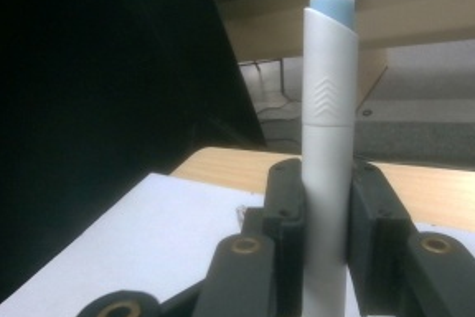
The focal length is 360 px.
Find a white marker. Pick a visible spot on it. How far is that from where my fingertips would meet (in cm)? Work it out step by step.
Where the fingertips would meet: at (318, 184), depth ≈ 11.2 cm
White marker: at (330, 52), depth ≈ 7.9 cm
Ahead = object depth - fingertip depth = 7.9 - 11.2 = -3.3 cm
Right of the fingertips ≈ 0.0 cm
Down from the fingertips ≈ -3.1 cm
Straight-line distance = √(ahead² + right² + down²) = √((-3.3)² + 0.0² + (-3.1)²) = 4.5 cm
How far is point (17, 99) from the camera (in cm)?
99.1
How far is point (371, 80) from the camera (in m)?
1.997
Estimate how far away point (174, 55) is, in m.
1.280
